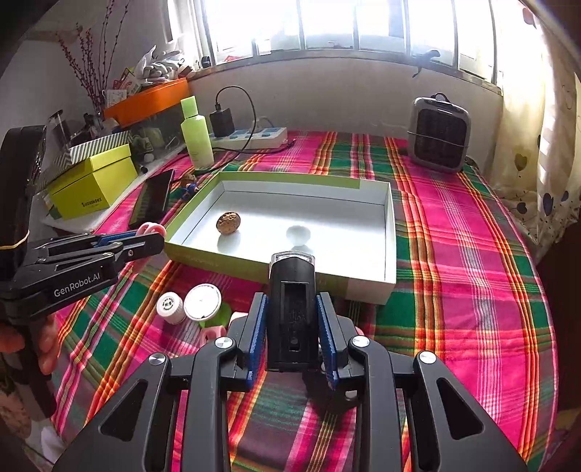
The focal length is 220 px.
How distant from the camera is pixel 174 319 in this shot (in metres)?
0.179

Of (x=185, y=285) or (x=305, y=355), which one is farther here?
(x=185, y=285)

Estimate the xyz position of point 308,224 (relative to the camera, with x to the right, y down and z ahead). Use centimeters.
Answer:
(2.3, -2.2, 25.9)

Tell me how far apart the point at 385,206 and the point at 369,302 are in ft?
0.442

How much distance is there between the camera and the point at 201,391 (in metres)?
0.053

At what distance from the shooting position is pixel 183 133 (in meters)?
0.361

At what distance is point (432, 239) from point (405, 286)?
0.081 m

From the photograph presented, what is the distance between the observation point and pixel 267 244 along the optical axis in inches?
9.67

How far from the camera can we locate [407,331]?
158 mm

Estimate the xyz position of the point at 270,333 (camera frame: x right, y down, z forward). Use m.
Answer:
(-0.009, 0.045, 0.105)

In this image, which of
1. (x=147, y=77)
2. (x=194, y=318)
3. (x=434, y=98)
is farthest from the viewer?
(x=147, y=77)

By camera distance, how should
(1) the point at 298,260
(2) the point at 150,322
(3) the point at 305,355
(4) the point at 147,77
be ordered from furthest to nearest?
(4) the point at 147,77
(2) the point at 150,322
(1) the point at 298,260
(3) the point at 305,355

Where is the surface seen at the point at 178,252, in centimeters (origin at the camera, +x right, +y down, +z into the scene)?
(-11.8, 1.0, 22.1)

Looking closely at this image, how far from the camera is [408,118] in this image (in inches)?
18.40

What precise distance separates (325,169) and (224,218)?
0.195m

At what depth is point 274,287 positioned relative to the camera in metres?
0.117

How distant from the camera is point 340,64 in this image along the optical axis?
0.424 meters

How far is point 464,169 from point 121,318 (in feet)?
2.068

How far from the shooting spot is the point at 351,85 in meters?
0.458

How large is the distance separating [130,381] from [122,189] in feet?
1.804

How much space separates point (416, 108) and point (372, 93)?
22.9 cm

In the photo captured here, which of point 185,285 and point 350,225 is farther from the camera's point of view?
point 350,225

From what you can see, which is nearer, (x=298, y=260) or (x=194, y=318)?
(x=298, y=260)
